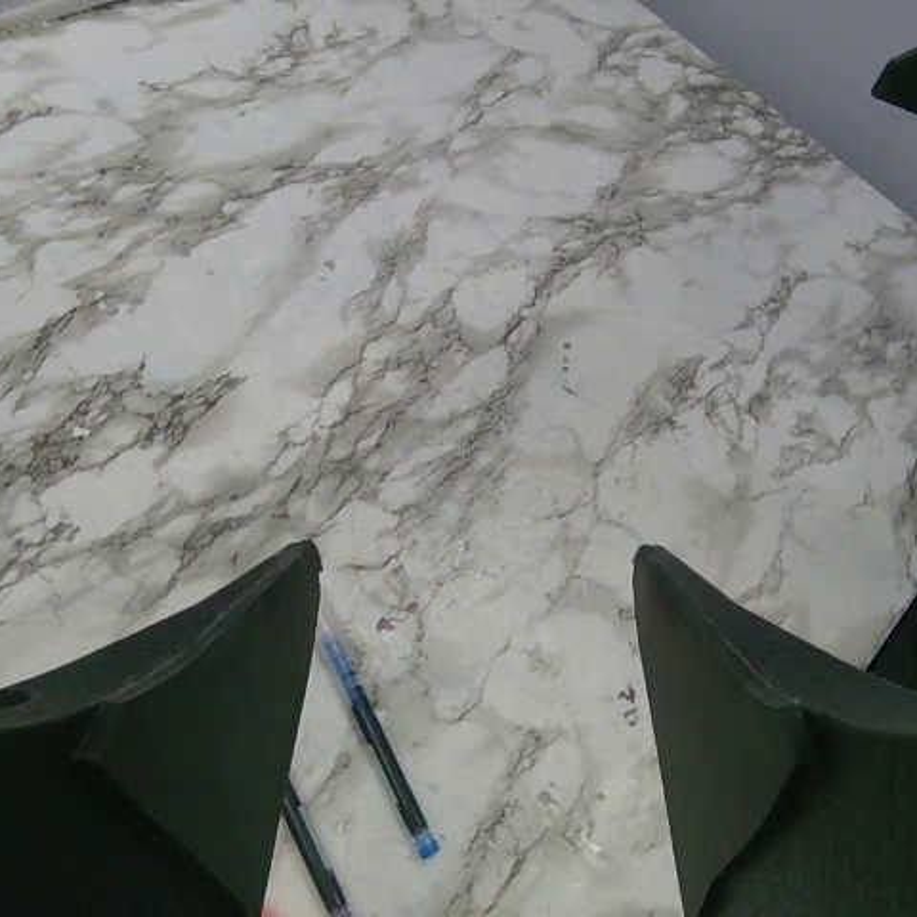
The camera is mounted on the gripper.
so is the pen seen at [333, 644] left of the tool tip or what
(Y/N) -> Y
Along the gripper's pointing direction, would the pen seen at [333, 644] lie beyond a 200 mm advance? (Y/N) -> N
